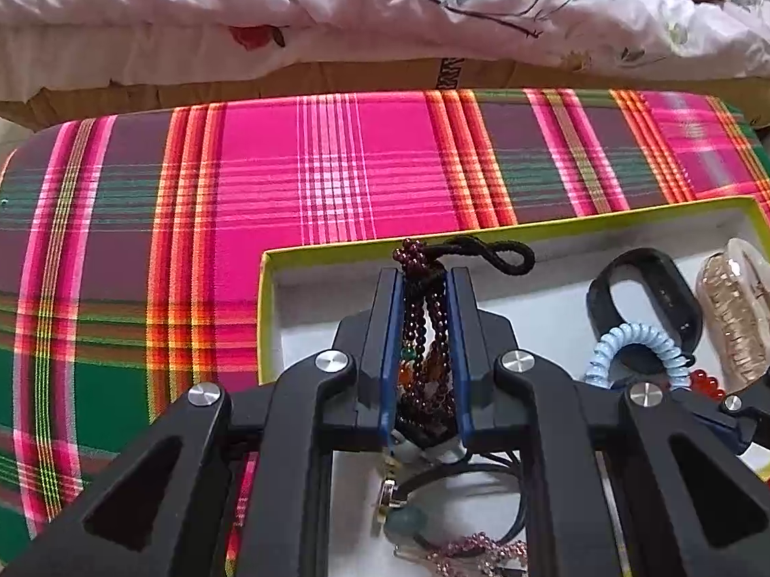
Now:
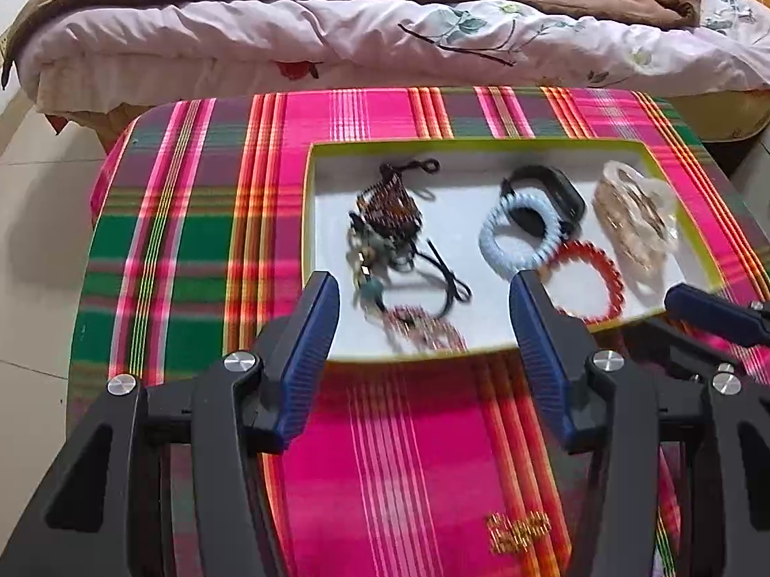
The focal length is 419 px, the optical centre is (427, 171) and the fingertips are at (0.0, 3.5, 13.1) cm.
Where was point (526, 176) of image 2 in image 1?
[620, 263]
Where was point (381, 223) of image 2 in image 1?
[413, 405]
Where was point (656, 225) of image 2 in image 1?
out of view
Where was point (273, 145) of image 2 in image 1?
[201, 216]
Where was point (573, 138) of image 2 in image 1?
[672, 197]
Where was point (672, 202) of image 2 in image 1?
out of view
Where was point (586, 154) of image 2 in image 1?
[689, 221]
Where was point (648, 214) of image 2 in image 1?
[769, 319]
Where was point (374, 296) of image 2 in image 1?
[411, 531]
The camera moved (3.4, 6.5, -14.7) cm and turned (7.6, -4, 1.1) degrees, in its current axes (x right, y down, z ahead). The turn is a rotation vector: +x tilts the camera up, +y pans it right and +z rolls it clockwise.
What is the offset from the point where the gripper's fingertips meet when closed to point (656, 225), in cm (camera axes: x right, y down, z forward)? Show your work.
In image 1: out of view, so can't triangulate
Depth ≈ 27.0 cm
Right of the camera ≈ 16.6 cm
Down from the camera ≈ 3.9 cm
Offset = (right, down, depth) − fingertips = (16.6, 3.9, 27.0) − (0.0, 3.5, 13.1) = (16.6, 0.4, 13.9) cm
Would the fingertips close on that exact spot? no
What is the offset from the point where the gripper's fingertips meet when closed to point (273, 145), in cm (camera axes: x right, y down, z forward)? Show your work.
In image 1: (201, 216)
Lens distortion: large, but it mostly cancels out here
Without the rotation = (201, 216) rotated by (-7.6, 4, -1.1) degrees = (234, 275)
Disparity in y = 275 − 145 = 130 px
Pixels from centre = 275 − 171 = 104 px
Depth = (focal length × move down − pixels from centre × move ahead) ÷ disparity = (419 × 6.5 − 104 × (-14.7)) ÷ 130 = (2723.5 − (-1528.8)) ÷ 130 = 4252.3 ÷ 130 = 32.7 cm
Right of the camera ≈ -12.7 cm
Down from the camera ≈ -2.1 cm
Offset = (right, down, depth) − fingertips = (-12.7, -2.1, 32.7) − (0.0, 3.5, 13.1) = (-12.7, -5.6, 19.6) cm
Would the fingertips close on that exact spot? no
